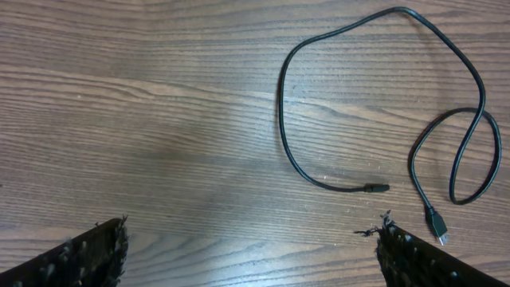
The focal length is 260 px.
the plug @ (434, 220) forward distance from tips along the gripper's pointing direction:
16.2 cm.
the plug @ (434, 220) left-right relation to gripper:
Right.
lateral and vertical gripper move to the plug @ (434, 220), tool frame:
Right: 21.1 cm / down: 14.2 cm.
